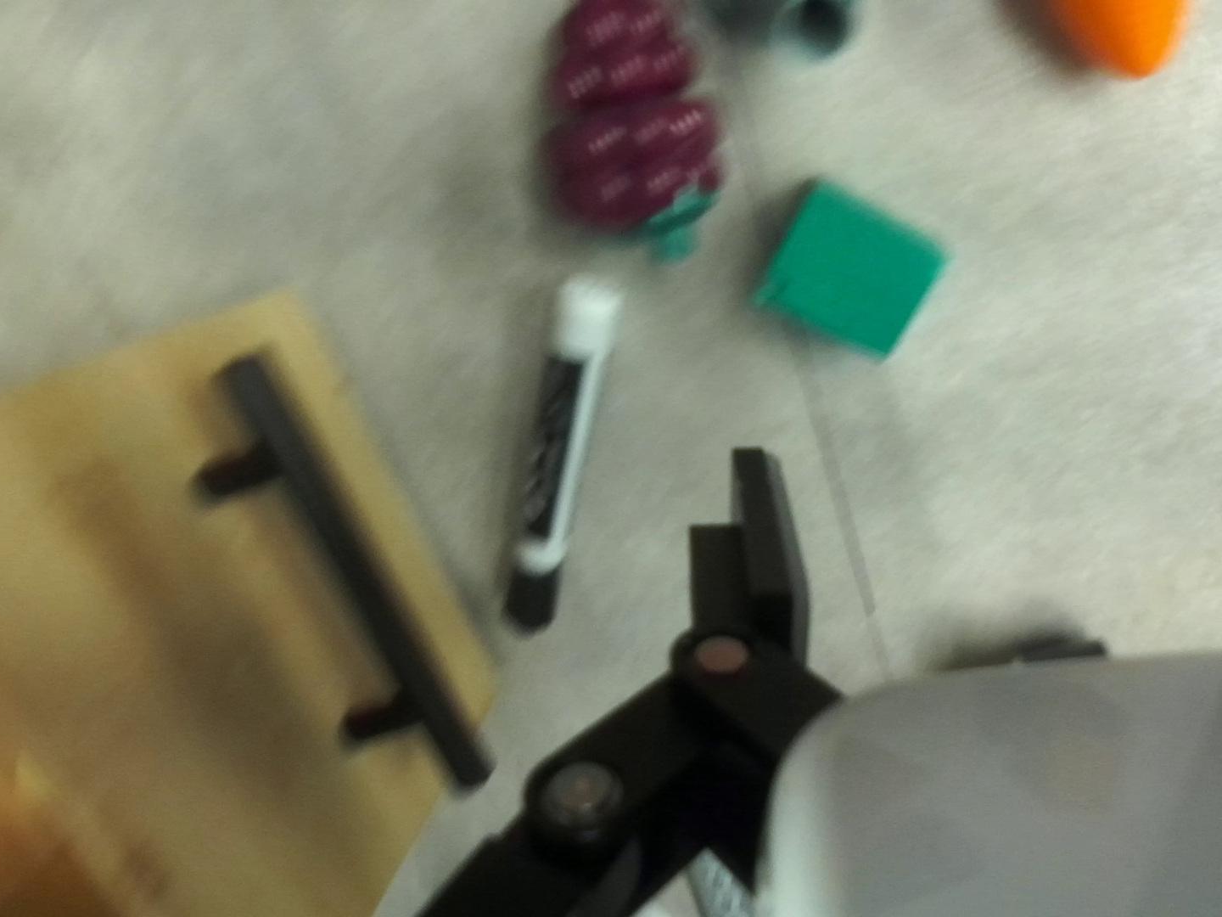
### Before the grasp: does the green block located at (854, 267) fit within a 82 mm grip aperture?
yes

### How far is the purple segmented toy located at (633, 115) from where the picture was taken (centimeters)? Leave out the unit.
22

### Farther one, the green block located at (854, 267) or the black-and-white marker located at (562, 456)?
black-and-white marker

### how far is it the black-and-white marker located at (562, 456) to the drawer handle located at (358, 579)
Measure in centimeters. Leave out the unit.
8

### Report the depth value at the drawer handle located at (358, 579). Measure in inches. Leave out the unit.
9

